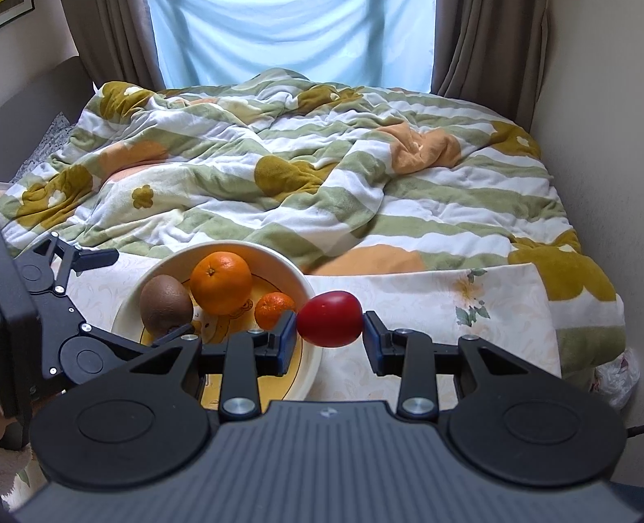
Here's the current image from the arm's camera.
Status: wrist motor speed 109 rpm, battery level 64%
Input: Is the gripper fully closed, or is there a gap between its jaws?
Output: Partly open, with a gap
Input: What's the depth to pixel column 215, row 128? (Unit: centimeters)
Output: 76.8cm.
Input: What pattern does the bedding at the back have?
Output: It has wavy green and white stripes with yellow and orange flower shapes.
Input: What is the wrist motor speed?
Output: 109 rpm
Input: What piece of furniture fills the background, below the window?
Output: Bed
